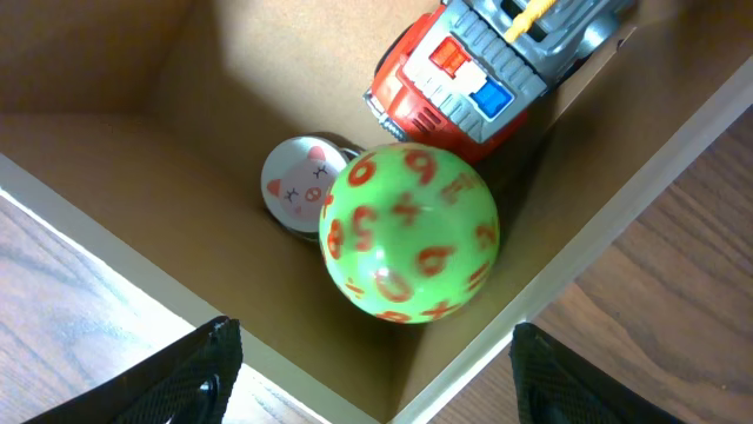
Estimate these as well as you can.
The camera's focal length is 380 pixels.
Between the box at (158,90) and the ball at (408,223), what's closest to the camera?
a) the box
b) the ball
b
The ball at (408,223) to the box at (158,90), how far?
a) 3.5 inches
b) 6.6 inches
b
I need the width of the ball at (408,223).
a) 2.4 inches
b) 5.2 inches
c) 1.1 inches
a
